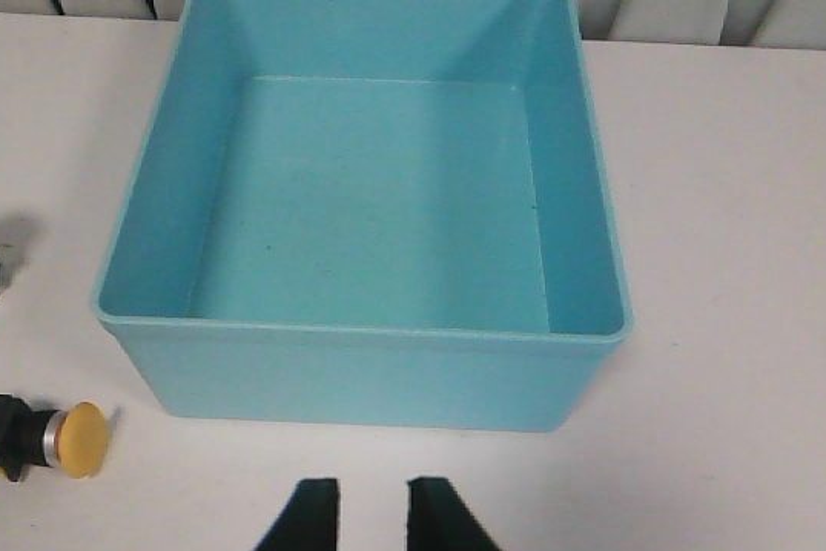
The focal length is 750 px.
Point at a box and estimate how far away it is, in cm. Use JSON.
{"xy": [366, 234], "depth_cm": 48.4}
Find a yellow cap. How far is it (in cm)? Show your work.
Location: (83, 433)
Edge pixels: (82, 402), (82, 476)
Size in the image = 476 − 402 = 74 px
True size ≈ 3.7 cm
Distance = focal length × true size ÷ size in the image = 750 × 3.7 ÷ 74 = 37.5 cm
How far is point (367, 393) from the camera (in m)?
0.38
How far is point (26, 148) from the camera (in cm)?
52.7
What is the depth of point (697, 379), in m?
0.43
